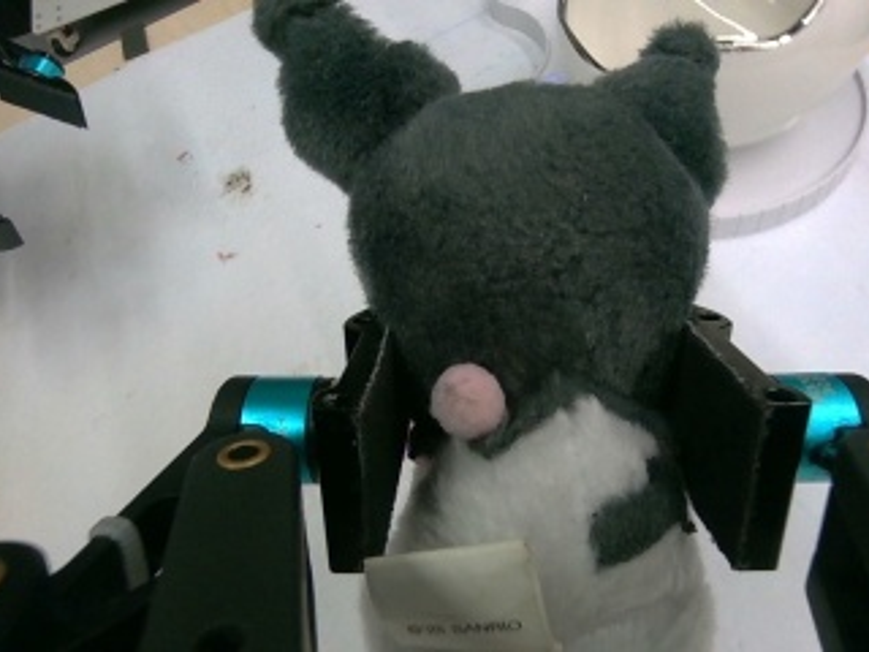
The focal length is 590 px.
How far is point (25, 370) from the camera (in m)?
0.304
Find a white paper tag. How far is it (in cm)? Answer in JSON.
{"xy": [454, 596], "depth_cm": 7.4}
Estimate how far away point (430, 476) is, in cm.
9.1
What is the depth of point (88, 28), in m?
1.696
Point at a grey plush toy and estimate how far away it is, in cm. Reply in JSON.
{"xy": [530, 188], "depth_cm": 8.2}
